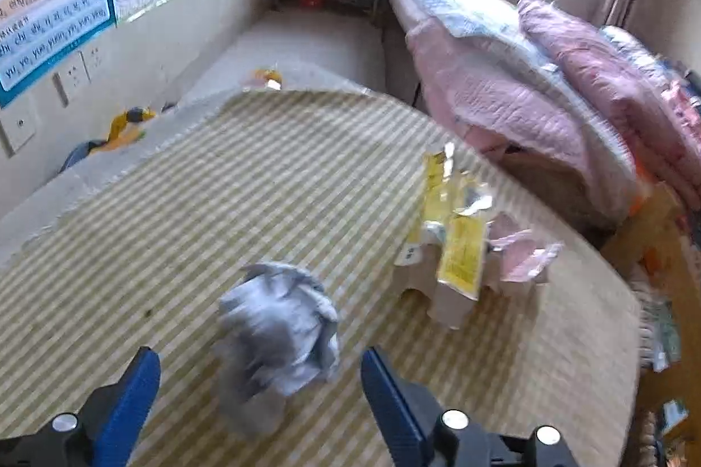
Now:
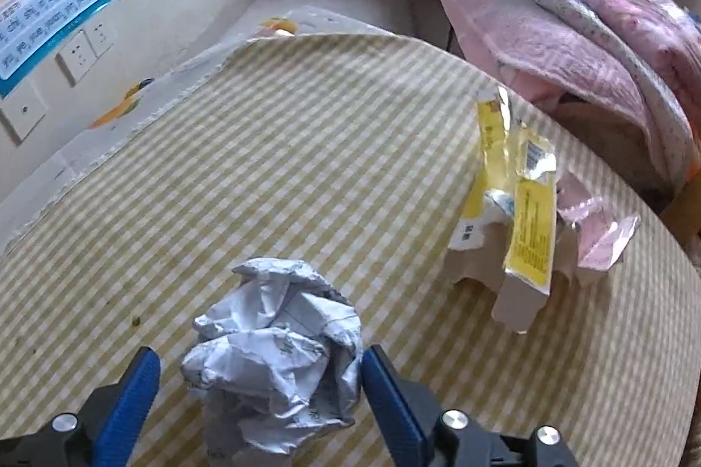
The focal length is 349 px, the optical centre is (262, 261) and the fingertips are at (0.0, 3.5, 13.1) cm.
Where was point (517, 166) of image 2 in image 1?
[454, 205]
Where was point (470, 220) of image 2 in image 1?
[412, 244]
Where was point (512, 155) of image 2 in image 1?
[450, 197]
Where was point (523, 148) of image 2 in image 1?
[462, 191]
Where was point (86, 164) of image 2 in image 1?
[99, 182]
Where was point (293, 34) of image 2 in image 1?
[280, 87]
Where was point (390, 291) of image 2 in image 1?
[350, 297]
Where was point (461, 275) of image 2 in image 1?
[406, 287]
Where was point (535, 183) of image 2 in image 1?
[468, 218]
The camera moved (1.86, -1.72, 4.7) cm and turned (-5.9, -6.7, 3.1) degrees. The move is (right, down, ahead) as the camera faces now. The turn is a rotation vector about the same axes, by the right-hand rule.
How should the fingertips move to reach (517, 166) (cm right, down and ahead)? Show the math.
Same point in image 1: (454, 205)
Lens distortion: too large to triangulate
Depth by eye ≈ 14.3 cm
Right of the camera ≈ 13.5 cm
Down from the camera ≈ -5.0 cm
From the fingertips = (right, down, depth) - fingertips = (13.5, -5.0, 14.3) - (0.0, 3.5, 13.1) = (13.5, -8.5, 1.2) cm
Between the fingers? no
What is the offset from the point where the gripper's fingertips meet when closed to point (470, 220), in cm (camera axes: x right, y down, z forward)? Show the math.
Same point in image 1: (412, 244)
Lens distortion: too large to triangulate
Depth by eye ≈ 13.8 cm
Right of the camera ≈ 9.5 cm
Down from the camera ≈ -1.9 cm
From the fingertips = (right, down, depth) - fingertips = (9.5, -1.9, 13.8) - (0.0, 3.5, 13.1) = (9.5, -5.4, 0.7) cm
Between the fingers? no
